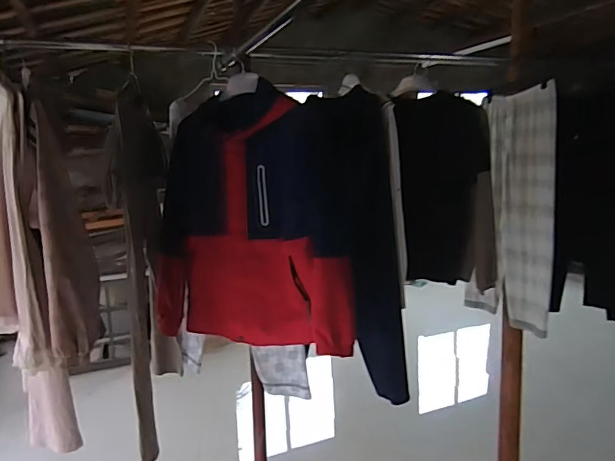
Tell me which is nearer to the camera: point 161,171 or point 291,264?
point 291,264

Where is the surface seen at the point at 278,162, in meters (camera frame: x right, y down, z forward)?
(-0.079, -0.187, 1.263)

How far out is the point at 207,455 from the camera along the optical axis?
2.175 m

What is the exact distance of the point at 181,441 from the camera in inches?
85.75

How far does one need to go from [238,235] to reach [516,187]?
3.967ft

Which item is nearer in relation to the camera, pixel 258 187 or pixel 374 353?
pixel 258 187

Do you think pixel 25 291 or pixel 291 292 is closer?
pixel 25 291

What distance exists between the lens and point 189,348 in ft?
5.433

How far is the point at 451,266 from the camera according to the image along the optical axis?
1.833 metres

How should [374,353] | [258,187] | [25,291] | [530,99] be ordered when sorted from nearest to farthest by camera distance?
[25,291]
[258,187]
[374,353]
[530,99]

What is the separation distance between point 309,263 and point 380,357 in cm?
42.9

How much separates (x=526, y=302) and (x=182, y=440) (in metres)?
1.647

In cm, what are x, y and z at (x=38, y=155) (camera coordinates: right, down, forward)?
(-63.9, -17.8, 107.7)

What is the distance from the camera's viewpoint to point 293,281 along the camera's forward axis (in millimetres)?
1298

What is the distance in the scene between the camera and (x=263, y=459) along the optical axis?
1694 mm

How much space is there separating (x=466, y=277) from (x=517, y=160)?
0.533 meters

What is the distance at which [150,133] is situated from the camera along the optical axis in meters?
1.437

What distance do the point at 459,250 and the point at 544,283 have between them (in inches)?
14.32

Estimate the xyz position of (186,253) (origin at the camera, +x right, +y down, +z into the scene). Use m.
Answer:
(-0.369, 0.071, 1.407)

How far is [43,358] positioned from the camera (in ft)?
3.691

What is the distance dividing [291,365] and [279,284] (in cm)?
31.4

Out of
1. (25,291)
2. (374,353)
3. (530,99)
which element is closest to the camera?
(25,291)

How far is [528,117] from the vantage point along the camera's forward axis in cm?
181.7
